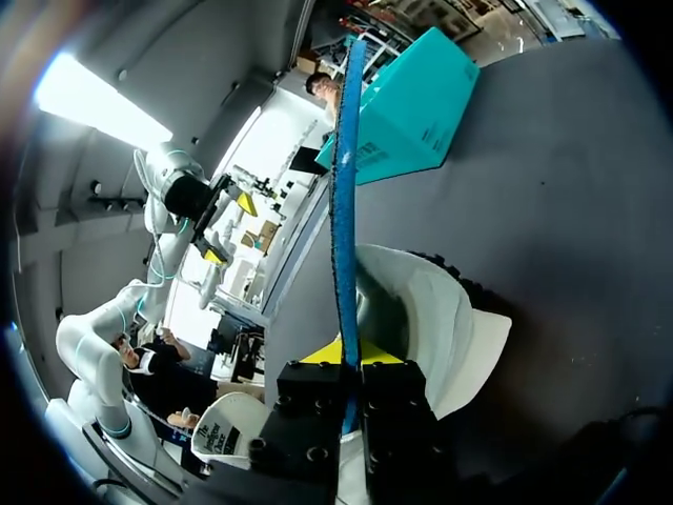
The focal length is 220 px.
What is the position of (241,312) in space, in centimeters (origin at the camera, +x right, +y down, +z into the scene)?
(-106.1, 51.2, 186.5)

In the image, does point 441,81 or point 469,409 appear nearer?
point 469,409

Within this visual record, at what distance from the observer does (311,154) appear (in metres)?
1.181

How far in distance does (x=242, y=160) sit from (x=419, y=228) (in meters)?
4.804

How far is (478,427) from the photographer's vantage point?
0.339ft

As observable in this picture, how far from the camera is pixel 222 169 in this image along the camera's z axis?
146.94 inches

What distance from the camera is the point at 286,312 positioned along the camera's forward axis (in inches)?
26.25

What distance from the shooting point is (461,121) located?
0.282 metres

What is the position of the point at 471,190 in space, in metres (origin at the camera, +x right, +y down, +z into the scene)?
(0.134, -0.077, 0.216)

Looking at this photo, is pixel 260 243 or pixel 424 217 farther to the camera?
pixel 260 243

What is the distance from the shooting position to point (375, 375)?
0.077m

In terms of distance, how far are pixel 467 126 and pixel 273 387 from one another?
70.1 centimetres

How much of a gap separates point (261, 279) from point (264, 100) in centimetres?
390.2

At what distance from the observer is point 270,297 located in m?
1.165

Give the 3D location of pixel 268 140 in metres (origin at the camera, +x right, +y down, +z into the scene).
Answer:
(-1.795, -2.522, 3.970)

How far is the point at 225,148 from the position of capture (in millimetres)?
3632

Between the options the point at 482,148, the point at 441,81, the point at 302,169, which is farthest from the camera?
the point at 302,169

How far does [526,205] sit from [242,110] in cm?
525.1

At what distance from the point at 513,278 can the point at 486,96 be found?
31.9 cm

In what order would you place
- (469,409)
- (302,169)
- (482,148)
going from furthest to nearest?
(302,169) > (482,148) > (469,409)

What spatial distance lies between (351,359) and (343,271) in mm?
40

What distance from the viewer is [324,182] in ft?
4.087

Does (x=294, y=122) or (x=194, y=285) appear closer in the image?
(x=194, y=285)
